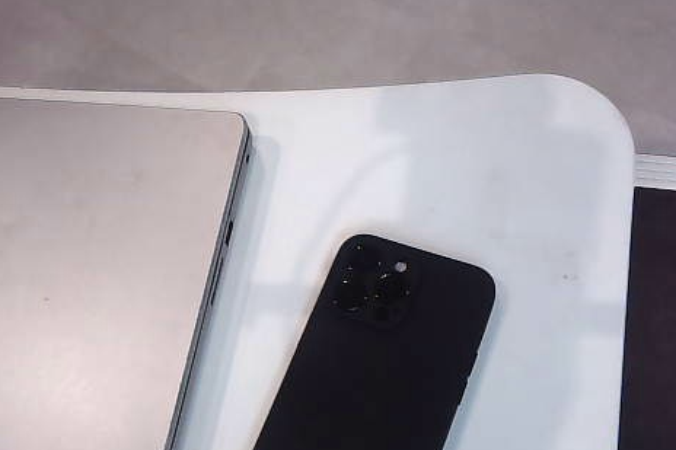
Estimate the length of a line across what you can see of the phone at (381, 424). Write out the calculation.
Real span ≈ 7.8 cm
Edges: (282, 383), (442, 449)
Span in the image = √((442 - 282)² + (449 - 383)²) = 173 px
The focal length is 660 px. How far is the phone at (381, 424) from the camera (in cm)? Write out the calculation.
Distance = focal length · real span / span in the image = 660 · 7.8 / 173 = 29.8 cm
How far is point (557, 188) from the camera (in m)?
0.33
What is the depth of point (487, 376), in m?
0.30
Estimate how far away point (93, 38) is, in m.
1.33
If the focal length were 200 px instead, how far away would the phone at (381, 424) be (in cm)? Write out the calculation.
Distance = focal length · real span / span in the image = 200 · 7.8 / 173 = 9.0 cm
